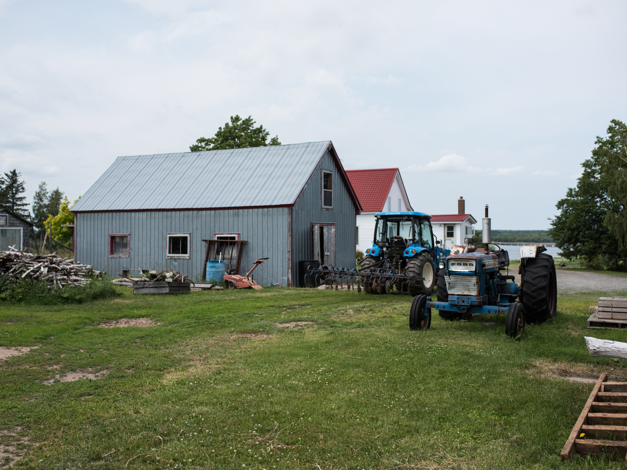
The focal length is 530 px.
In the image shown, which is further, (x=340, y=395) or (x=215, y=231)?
(x=215, y=231)

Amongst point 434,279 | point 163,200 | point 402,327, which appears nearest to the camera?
point 402,327

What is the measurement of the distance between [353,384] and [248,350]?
90.4 inches

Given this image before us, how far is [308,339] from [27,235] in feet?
111

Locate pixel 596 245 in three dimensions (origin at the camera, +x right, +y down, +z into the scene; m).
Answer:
(18.31, 0.71, 34.87)

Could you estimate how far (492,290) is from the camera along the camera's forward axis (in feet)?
31.5

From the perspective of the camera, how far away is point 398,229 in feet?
51.9

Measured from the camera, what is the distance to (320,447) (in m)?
4.40

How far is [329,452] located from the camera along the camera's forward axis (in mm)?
4293

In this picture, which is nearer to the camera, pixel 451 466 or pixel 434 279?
pixel 451 466

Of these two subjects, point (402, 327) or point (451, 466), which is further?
point (402, 327)

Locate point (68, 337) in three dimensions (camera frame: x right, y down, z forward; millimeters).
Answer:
(-4188, 1748, 9029)

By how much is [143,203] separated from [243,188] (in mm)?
4374

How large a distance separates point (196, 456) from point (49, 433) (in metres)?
1.46

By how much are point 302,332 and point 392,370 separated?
3.05 meters

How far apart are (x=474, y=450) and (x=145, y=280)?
13.5 metres

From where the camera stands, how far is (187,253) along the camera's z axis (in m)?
20.8

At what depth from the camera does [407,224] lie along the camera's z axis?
15.9m

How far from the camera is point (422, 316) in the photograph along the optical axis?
9.26m

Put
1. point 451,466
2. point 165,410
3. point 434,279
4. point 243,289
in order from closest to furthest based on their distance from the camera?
point 451,466 < point 165,410 < point 434,279 < point 243,289

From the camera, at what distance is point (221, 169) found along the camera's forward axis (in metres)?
22.7

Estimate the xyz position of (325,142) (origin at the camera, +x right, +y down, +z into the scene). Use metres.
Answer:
(0.49, -3.85, 22.17)

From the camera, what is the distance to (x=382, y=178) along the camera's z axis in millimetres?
38417
